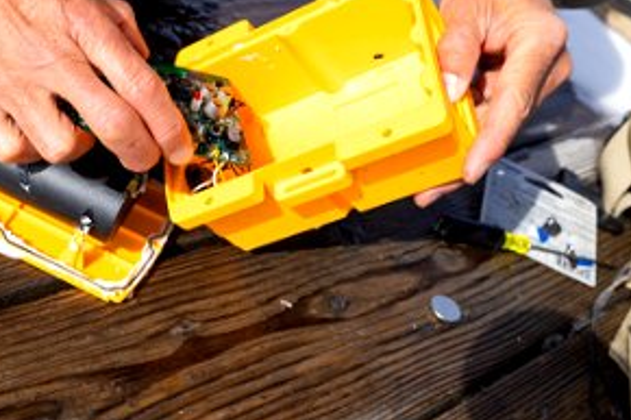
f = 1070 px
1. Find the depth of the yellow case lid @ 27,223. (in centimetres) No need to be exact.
63 centimetres from the camera.
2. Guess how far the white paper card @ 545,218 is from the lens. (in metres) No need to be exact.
Somewhere near 0.80 metres.
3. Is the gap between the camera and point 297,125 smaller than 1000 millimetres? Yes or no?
Yes.
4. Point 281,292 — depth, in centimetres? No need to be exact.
About 66 centimetres.
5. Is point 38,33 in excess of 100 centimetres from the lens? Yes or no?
No.
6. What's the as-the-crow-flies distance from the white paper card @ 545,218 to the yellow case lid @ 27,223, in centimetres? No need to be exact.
Around 40 centimetres.
